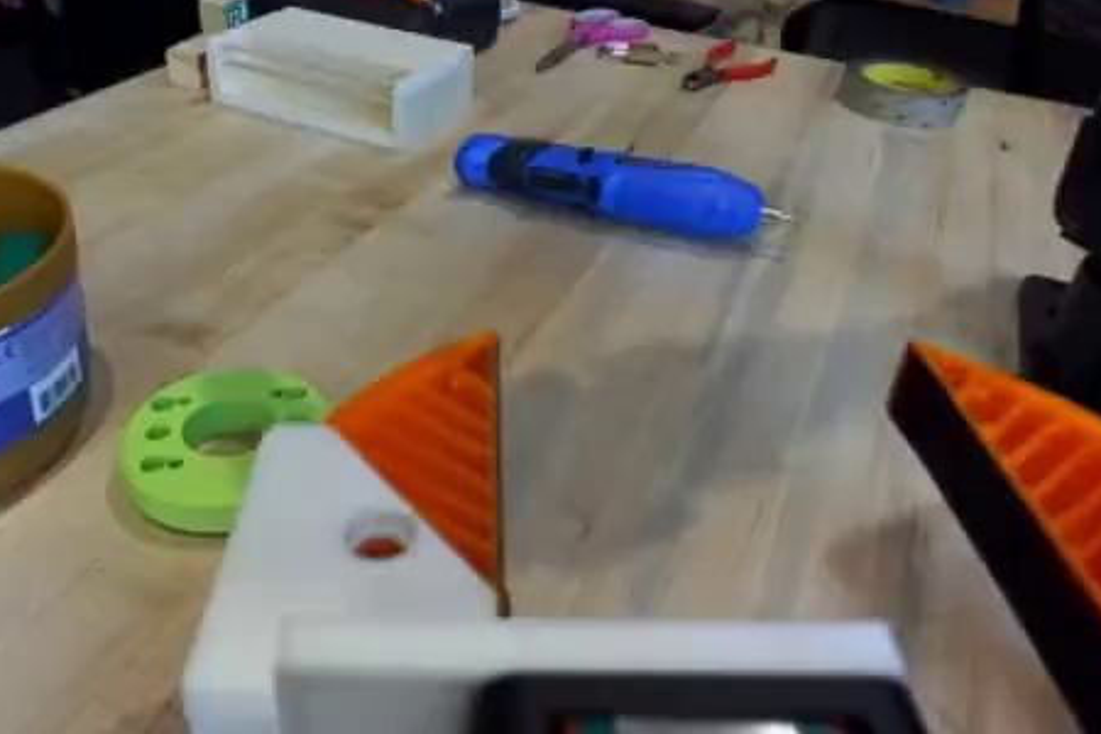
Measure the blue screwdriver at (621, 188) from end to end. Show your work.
Actual size ≈ 20.5 cm
Endpoints: (455, 159), (763, 213)
Size in the image = √((763 - 455)² + (213 - 159)²) = 313 px
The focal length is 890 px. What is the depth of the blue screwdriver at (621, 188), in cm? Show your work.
Depth = focal length · actual size / size in the image = 890 · 20.5 / 313 = 58.3 cm
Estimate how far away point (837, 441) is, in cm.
42.4
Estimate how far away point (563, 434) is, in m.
0.419
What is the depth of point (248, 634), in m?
0.116
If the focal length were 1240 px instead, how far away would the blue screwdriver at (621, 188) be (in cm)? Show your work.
Depth = focal length · actual size / size in the image = 1240 · 20.5 / 313 = 81.2 cm
